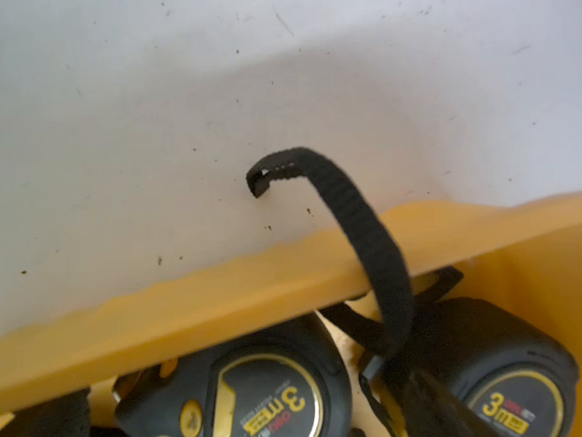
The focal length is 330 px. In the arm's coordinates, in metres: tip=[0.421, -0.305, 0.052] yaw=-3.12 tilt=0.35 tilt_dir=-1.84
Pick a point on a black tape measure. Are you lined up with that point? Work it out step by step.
Black tape measure: pixel (247, 411)
Where the gripper would land: (245, 381)
Error right in the picture ≈ 0.000 m
Error up in the picture ≈ -0.009 m
Picture right, in the arm's axes = (cos(yaw), sin(yaw)) = (cos(-3.12), sin(-3.12)) = (-1.000, -0.022)
Picture up, in the arm's axes = (-sin(yaw), cos(yaw)) = (0.022, -1.000)
Move = error right × picture right + error up × picture up = 0.000 × (-1.000, -0.022) + (-0.009) × (0.022, -1.000) = (0.000, 0.009) m
Target = tip + move = (0.421, -0.305) + (0.000, 0.009) = (0.421, -0.296) m
Distance to move = √(0.000² + 0.009²) = 0.009 m
Lined up (within 0.02 m)? 0.009 < 0.02, so yes
